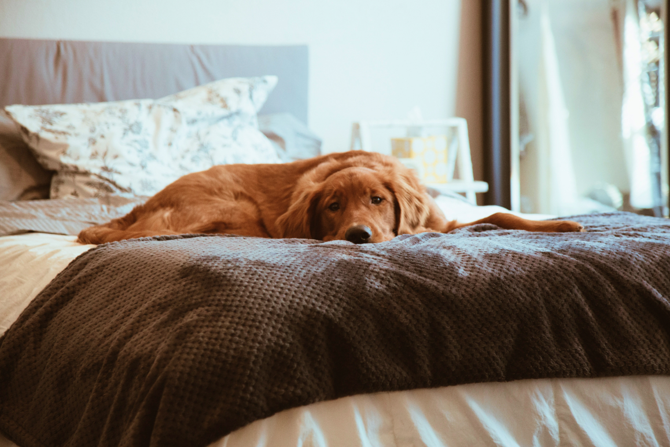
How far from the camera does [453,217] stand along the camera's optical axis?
2.41 meters

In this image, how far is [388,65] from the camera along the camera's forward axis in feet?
13.6

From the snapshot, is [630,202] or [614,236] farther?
[630,202]

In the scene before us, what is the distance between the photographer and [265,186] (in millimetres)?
2230

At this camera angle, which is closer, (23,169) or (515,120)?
(23,169)

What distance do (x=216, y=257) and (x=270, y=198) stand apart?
120cm

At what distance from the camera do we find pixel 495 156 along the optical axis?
4.19 meters

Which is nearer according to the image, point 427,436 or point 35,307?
point 427,436

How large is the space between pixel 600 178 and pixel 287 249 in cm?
345

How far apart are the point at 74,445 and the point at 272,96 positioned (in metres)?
2.91

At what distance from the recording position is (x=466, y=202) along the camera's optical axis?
9.32 ft

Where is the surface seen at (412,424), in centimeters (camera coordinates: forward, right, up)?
(86, 12, -32)

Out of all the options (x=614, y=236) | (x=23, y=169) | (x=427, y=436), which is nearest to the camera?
(x=427, y=436)

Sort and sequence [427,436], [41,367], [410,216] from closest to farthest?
[427,436]
[41,367]
[410,216]

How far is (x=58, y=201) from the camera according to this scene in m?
2.28

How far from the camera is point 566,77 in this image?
13.0ft

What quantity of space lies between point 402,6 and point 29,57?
2617 mm

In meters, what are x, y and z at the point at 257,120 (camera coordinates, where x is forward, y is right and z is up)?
(3.19, -0.46, 0.61)

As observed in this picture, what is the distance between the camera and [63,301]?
3.76 feet

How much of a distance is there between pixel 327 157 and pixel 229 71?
1495 mm

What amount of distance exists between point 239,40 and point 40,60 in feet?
4.16

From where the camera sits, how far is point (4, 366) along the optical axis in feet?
3.54

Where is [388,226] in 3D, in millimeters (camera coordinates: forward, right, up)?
(1914, 192, -9)
